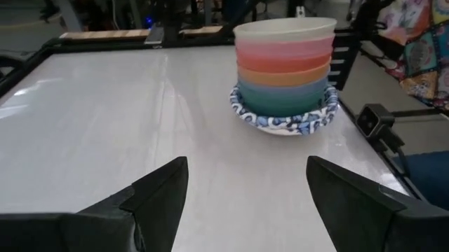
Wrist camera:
The TCP, moving up or down in the tool frame to center on the orange bowl at 295,78, needs to go 13 mm up.
The orange bowl at 295,78 lies ahead of the gripper tips, along the gripper axis, by 236 mm.
For alignment with the orange bowl at 295,78, the direction of travel is right.
